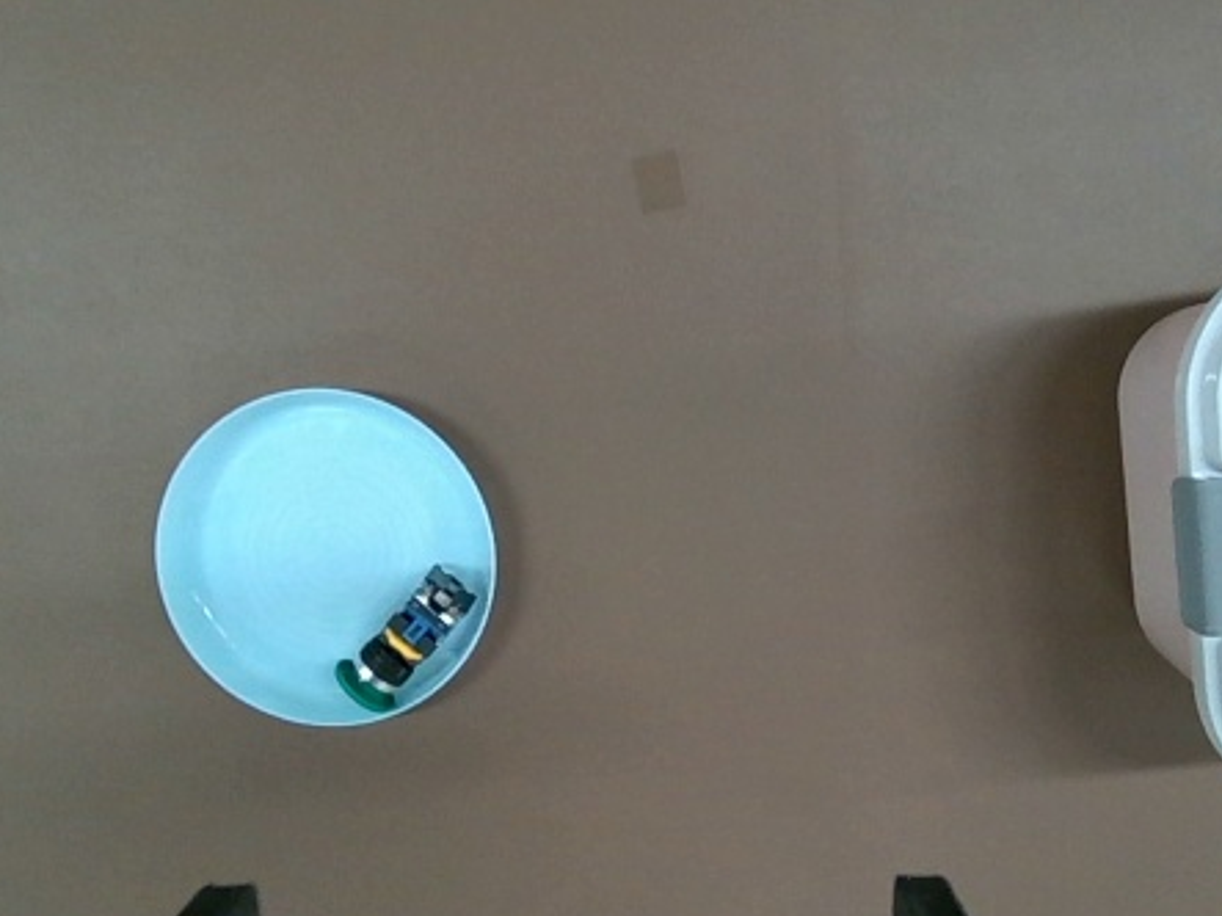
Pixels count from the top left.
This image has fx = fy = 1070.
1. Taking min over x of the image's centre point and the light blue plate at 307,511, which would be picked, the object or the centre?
the object
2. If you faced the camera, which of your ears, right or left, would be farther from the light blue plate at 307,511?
left
